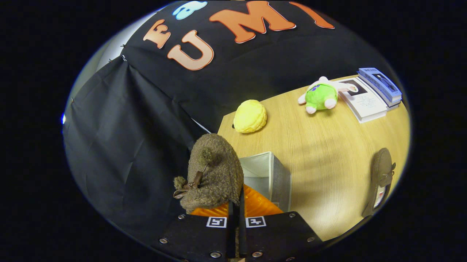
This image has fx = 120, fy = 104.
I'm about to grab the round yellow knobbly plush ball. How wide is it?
About 14.7 cm
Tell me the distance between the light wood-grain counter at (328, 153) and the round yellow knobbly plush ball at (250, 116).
About 34.7 cm
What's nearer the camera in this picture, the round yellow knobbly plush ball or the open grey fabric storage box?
The open grey fabric storage box
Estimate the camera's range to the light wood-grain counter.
About 28.9 cm
